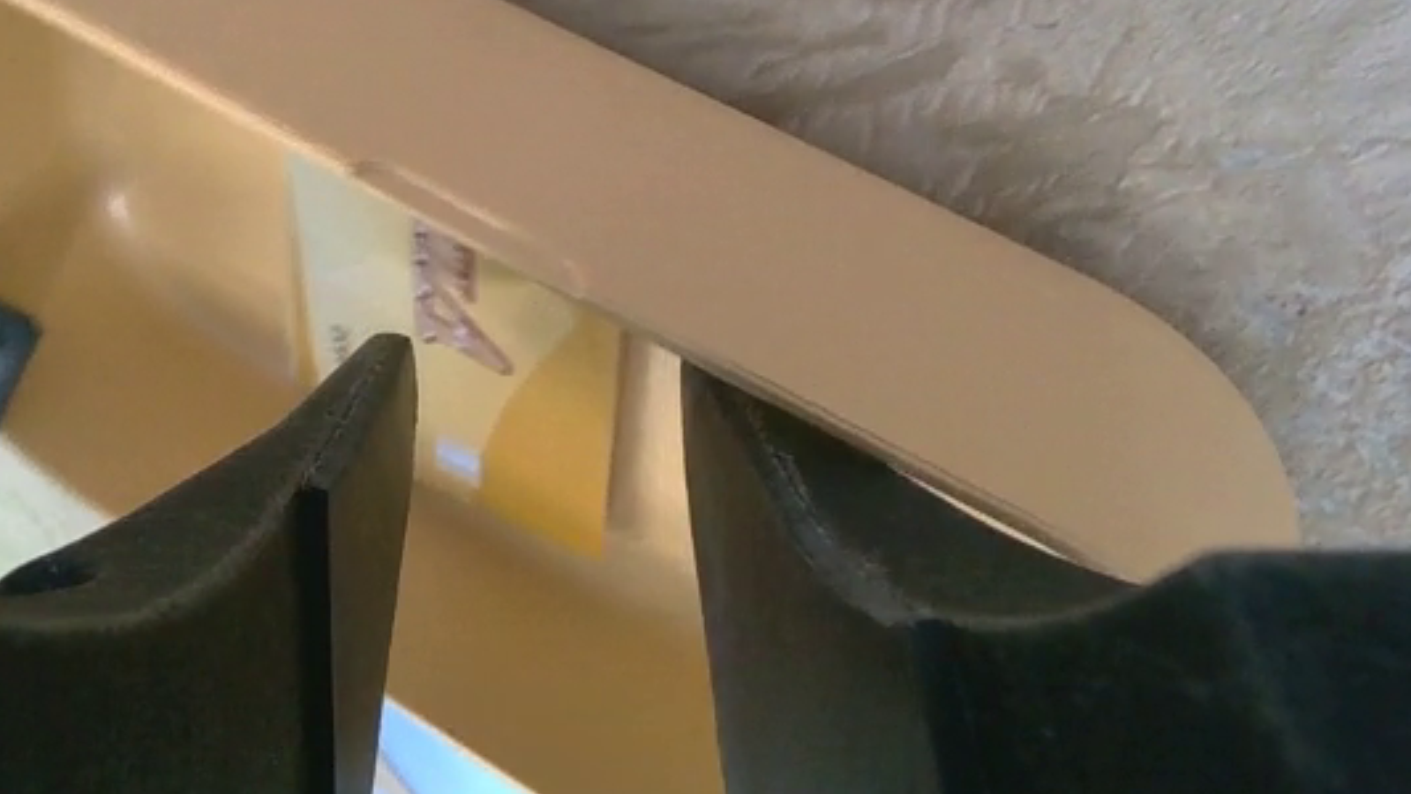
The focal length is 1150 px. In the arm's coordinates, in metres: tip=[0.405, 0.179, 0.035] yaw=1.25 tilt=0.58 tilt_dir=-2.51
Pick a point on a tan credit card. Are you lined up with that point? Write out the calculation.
Tan credit card: at (517, 355)
Going straight down, the gripper lands at: (587, 305)
Error right in the image ≈ -0.010 m
Error up in the image ≈ -0.013 m
Image right, in the arm's axes = (cos(yaw), sin(yaw)) = (cos(1.25), sin(1.25)) = (0.315, 0.949)
Image up, in the arm's axes = (-sin(yaw), cos(yaw)) = (-0.949, 0.315)
Move = error right × image right + error up × image up = -0.010 × (0.315, 0.949) + (-0.013) × (-0.949, 0.315) = (0.009, -0.014) m
Goal = tip + move = (0.405, 0.179) + (0.009, -0.014) = (0.414, 0.165) m
Length of the move = √(0.009² + (-0.014)²) = 0.017 m
Lined up (within 0.02 m)? 0.017 < 0.02, so yes
